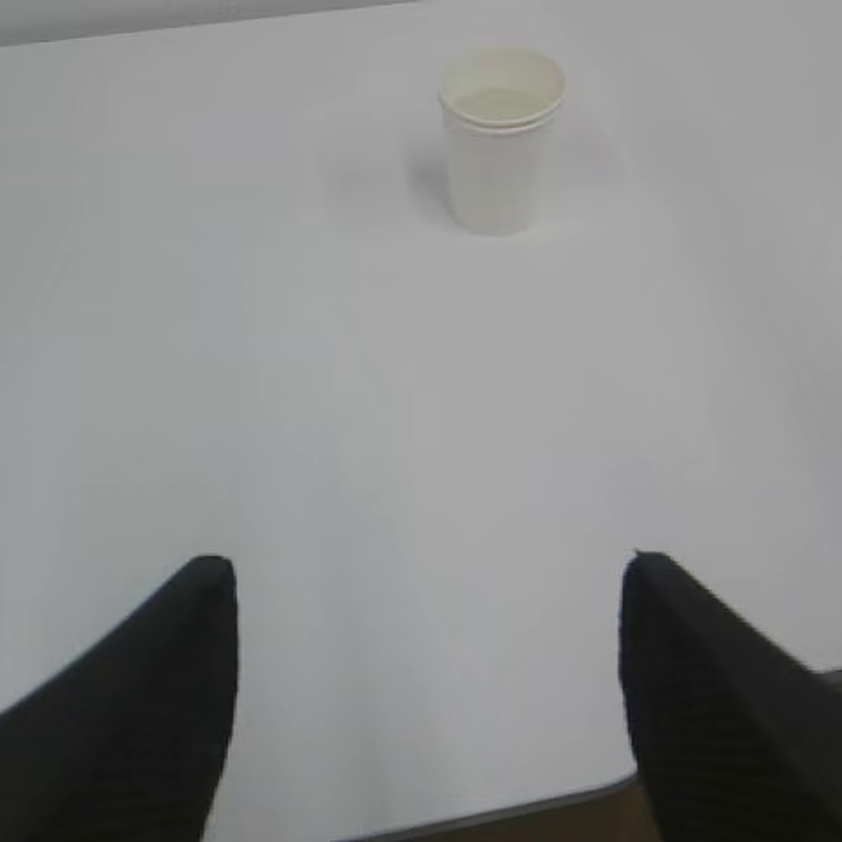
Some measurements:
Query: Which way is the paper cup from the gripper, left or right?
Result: Right.
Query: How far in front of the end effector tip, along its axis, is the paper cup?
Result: 41.0 cm.
